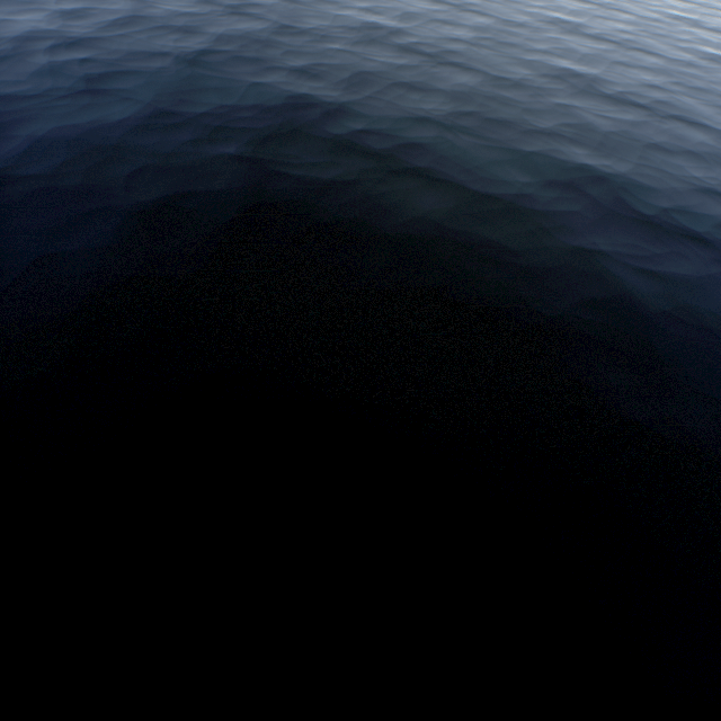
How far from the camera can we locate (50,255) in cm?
1479

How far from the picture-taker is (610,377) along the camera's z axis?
1454cm

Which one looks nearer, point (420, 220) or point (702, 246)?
point (420, 220)

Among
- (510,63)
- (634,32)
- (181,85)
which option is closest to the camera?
(181,85)

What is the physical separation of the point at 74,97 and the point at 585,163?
33.1 meters

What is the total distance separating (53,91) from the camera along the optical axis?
2211 centimetres

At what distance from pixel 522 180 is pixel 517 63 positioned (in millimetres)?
22324

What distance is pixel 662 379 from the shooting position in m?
14.8

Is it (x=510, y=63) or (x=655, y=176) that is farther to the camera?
(x=510, y=63)

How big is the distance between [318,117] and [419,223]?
12.0 metres

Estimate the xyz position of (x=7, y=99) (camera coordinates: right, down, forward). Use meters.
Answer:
(-20.57, -15.19, 21.00)

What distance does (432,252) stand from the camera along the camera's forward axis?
17656 millimetres

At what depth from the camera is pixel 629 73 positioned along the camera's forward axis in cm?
3738

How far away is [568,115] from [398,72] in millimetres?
14399

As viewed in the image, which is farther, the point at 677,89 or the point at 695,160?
the point at 677,89

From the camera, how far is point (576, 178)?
23.5 metres

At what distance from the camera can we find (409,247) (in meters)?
17.7

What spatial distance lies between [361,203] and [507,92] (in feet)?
72.3

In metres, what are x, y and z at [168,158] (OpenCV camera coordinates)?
(-10.43, -10.98, 19.58)

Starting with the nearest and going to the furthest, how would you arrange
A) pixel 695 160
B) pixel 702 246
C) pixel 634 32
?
pixel 702 246 → pixel 695 160 → pixel 634 32

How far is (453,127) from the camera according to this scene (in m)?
25.6

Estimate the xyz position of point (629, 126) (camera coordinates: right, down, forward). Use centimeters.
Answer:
(2195, -1910, 2945)

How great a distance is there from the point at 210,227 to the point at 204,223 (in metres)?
0.37
